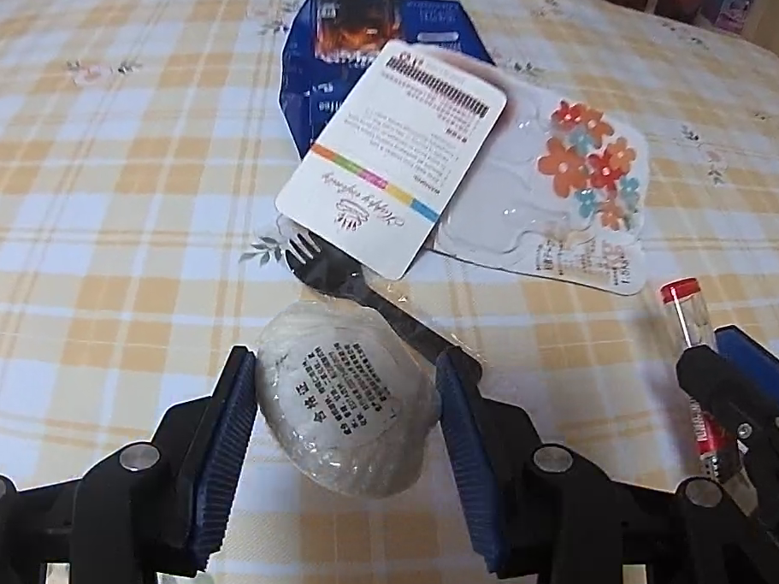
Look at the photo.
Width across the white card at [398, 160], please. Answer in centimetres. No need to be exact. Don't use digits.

Seven centimetres.

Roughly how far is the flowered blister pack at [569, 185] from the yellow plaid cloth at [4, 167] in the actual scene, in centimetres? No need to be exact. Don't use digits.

Thirty-three centimetres.

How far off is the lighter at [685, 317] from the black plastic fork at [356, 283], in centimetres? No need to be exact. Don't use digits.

Fourteen centimetres.

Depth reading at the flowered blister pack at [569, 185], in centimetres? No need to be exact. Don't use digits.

Twenty-seven centimetres.

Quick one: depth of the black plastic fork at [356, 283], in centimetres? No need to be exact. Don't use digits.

Twenty-three centimetres.

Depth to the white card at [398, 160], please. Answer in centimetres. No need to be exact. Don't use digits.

Twenty-four centimetres.

